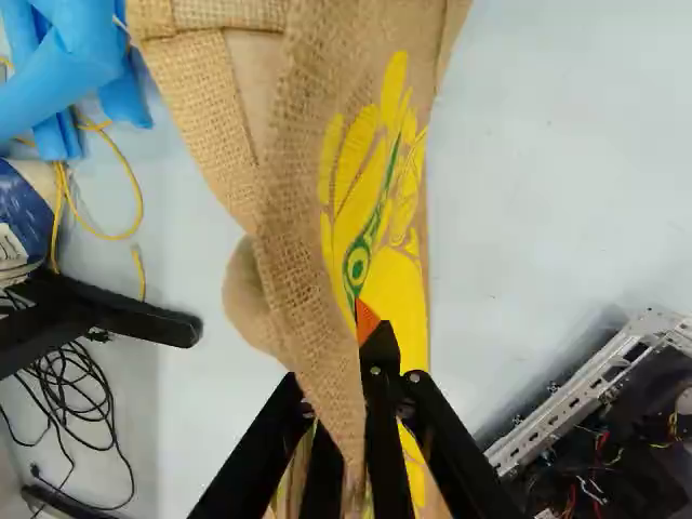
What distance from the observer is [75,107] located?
0.441 m

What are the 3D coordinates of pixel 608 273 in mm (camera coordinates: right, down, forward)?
(457, 7, 460)

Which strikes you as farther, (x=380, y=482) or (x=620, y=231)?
(x=620, y=231)

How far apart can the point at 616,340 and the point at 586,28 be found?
49.9cm

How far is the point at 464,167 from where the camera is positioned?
1.436 feet

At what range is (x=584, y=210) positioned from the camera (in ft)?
1.428

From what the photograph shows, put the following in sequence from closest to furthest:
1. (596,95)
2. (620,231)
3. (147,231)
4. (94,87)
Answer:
(94,87) < (596,95) < (620,231) < (147,231)

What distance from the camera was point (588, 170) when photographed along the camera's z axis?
16.43 inches

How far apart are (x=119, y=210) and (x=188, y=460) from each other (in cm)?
68.6

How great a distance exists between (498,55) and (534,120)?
0.371 ft

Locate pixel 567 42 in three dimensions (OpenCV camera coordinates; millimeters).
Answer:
(316, -340, 371)

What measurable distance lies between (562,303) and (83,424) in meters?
1.247

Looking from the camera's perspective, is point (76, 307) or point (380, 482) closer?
point (380, 482)

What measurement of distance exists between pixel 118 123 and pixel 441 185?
59.0 centimetres

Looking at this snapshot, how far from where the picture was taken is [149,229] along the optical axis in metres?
0.511

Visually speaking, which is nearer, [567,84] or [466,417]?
[567,84]

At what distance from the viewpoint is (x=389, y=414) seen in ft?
0.352

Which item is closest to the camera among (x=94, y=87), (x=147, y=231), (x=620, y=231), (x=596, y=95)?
(x=94, y=87)

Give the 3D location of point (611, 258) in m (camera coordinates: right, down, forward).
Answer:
(0.456, -0.018, 0.453)

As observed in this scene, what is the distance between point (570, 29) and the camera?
0.366m

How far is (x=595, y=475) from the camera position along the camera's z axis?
419mm

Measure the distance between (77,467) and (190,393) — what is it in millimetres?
597

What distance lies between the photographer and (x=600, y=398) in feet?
1.420
